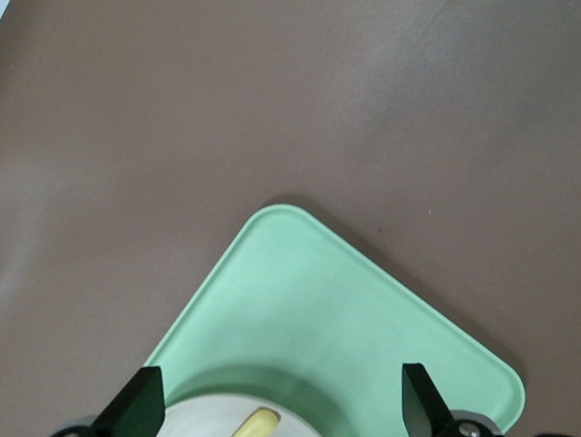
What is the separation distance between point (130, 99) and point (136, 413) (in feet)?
0.88

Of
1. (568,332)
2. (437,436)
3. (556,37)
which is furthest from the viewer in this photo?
(568,332)

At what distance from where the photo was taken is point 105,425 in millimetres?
115

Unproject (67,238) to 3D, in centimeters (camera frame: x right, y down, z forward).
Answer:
(-19.2, 1.8, 35.7)

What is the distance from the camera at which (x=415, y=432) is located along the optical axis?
0.415 feet

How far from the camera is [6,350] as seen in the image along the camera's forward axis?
380 millimetres

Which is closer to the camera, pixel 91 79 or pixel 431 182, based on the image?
pixel 431 182

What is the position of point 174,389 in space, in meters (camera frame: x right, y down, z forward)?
(-0.102, 0.150, 0.360)

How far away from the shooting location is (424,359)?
32.4cm

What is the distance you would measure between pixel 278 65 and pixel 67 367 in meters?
0.32

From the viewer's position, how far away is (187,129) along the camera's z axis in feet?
1.08

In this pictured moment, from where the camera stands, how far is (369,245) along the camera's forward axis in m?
0.32

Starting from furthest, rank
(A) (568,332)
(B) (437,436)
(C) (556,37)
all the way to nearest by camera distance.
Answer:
(A) (568,332) > (C) (556,37) > (B) (437,436)

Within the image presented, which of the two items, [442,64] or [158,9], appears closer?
[442,64]

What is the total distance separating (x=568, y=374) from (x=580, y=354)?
0.062ft

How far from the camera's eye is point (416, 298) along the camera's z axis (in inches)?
12.40

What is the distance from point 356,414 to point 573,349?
0.600 ft

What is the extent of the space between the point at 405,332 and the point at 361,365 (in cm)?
4.6

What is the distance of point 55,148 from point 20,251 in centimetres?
9.8

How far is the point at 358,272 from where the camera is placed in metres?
0.32

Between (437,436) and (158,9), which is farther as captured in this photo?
(158,9)

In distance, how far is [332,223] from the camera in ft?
1.06

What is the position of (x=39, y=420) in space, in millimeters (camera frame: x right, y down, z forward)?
(-235, 189, 387)
